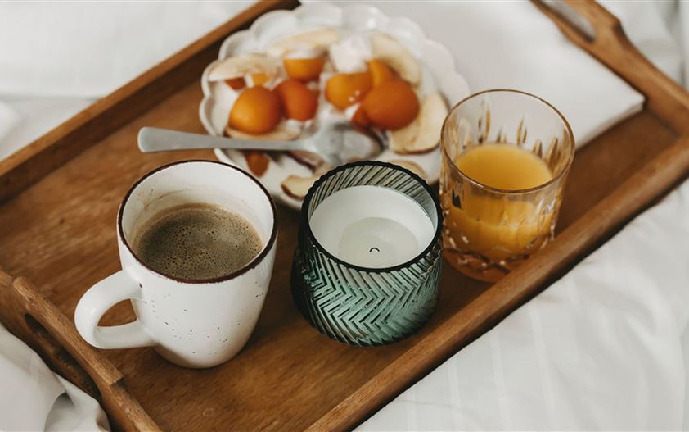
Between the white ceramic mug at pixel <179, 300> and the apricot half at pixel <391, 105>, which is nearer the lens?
The white ceramic mug.
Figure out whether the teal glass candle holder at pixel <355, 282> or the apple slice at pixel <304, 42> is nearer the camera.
The teal glass candle holder.
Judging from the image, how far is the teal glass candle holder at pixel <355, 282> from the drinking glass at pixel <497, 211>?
10.2 cm.
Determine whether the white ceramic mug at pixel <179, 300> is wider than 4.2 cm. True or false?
True.
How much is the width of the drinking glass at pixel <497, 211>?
7.2 cm.
